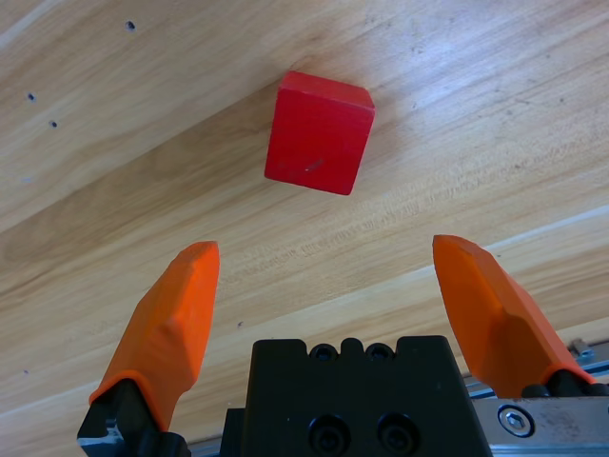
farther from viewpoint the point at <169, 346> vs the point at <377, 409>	The point at <169, 346>
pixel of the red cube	<319, 133>
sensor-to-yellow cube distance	Not in the image
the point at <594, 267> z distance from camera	0.229 metres
